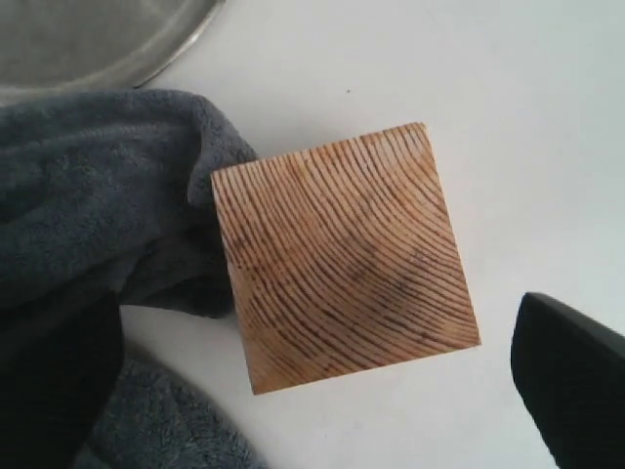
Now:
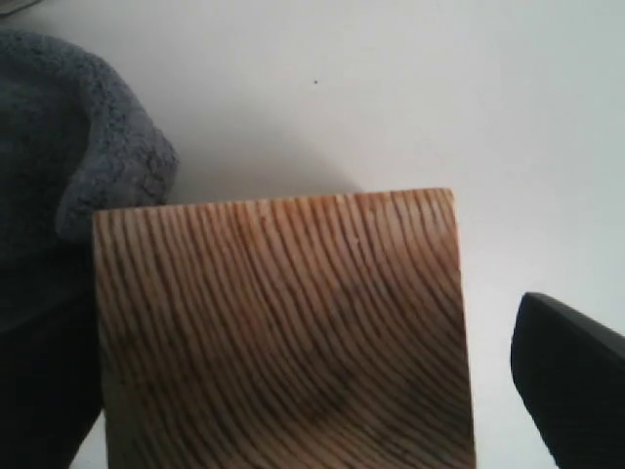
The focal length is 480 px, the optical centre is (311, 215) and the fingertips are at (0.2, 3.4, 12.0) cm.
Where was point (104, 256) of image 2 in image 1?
[219, 197]
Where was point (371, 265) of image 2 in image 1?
[377, 178]
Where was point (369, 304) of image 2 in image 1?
[380, 203]
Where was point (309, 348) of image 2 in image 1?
[347, 235]
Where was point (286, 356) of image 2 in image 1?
[333, 241]
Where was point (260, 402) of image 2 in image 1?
[320, 270]
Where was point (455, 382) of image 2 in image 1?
[445, 245]
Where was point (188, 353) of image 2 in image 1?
[274, 246]
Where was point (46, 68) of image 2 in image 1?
[172, 108]
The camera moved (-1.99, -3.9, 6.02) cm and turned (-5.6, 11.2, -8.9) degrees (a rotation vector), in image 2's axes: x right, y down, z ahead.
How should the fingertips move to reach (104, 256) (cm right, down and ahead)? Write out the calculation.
Match in image 1: (219, 197)
Lens distortion: small
Corrected for the turn = (219, 197) rotated by (5.6, -11.2, 8.9) degrees = (123, 125)
Shift in y = 125 - 256 = -131 px
Pixels from centre = 125 - 215 = -90 px
Depth = (focal length * move down - pixels from centre * move ahead) / shift = (480 * (-3.9) - (-90) * 6.02) / (-131) = (-1872 - (-541.8)) / (-131) = -1330.2 / (-131) = 10.2 cm
Right of the camera = (x - centre x) * depth / focal length = (104 - 311) * 10.2 / 480 = -4.4 cm
Down from the camera = (y - centre y) * depth / focal length = (256 - 215) * 10.2 / 480 = 0.9 cm
Offset = (right, down, depth) - fingertips = (-4.4, 0.9, 10.2) - (0.2, 3.4, 12.0) = (-4.6, -2.5, -1.8) cm
Between the fingers? no
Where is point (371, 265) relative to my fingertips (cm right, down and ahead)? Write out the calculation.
Match in image 1: (377, 178)
Lens distortion: small
Corrected for the turn = (377, 178) rotated by (5.6, -11.2, 8.9) degrees = (292, 134)
Shift in y = 134 - 265 = -131 px
Pixels from centre = 134 - 215 = -81 px
Depth = (focal length * move down - pixels from centre * move ahead) / shift = (480 * (-3.9) - (-81) * 6.02) / (-131) = (-1872 - (-487.62)) / (-131) = -1384.38 / (-131) = 10.6 cm
Right of the camera = (x - centre x) * depth / focal length = (371 - 311) * 10.6 / 480 = 1.3 cm
Down from the camera = (y - centre y) * depth / focal length = (265 - 215) * 10.6 / 480 = 1.1 cm
Offset = (right, down, depth) - fingertips = (1.3, 1.1, 10.6) - (0.2, 3.4, 12.0) = (1.1, -2.3, -1.4) cm
Between the fingers? no
